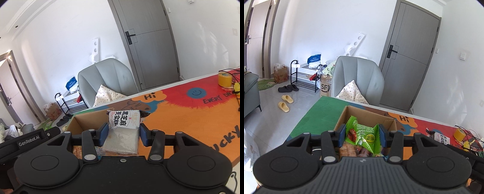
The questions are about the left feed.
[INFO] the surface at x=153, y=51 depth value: 1.676 metres
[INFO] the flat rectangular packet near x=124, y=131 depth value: 0.121 metres
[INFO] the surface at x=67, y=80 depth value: 1.956 metres
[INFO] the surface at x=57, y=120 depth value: 2.058 metres
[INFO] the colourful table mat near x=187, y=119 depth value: 0.310 metres
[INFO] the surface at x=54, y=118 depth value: 2.101 metres
